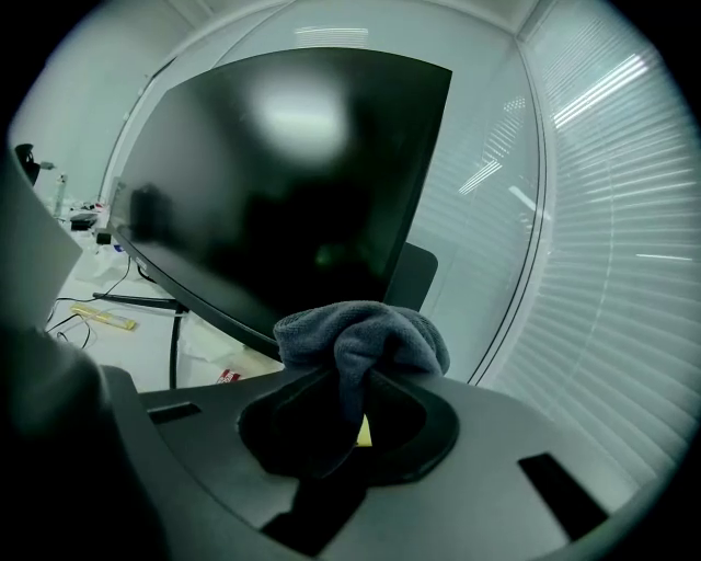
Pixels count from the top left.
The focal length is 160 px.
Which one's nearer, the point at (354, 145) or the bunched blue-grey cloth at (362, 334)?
the bunched blue-grey cloth at (362, 334)
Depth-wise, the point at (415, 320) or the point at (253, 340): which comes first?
the point at (415, 320)
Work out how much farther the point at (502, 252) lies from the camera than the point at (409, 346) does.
19.3 cm
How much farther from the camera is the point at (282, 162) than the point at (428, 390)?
5.3 cm
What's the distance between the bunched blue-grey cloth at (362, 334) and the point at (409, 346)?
2.5 cm
